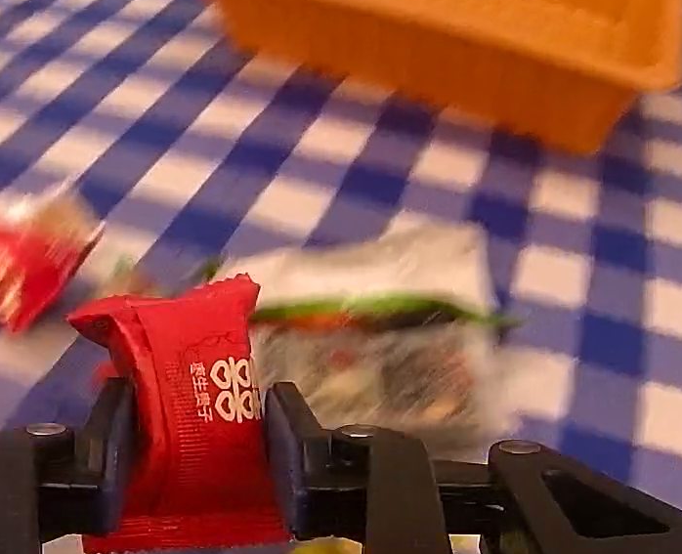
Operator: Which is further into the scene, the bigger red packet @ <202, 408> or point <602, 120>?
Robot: point <602, 120>
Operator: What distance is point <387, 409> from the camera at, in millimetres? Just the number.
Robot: 207
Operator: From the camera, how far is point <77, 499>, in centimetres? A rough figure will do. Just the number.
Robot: 9
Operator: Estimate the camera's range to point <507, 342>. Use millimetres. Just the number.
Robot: 255
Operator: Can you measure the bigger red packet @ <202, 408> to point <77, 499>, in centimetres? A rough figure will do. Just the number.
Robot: 4
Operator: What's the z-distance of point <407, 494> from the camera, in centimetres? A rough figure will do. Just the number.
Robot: 8
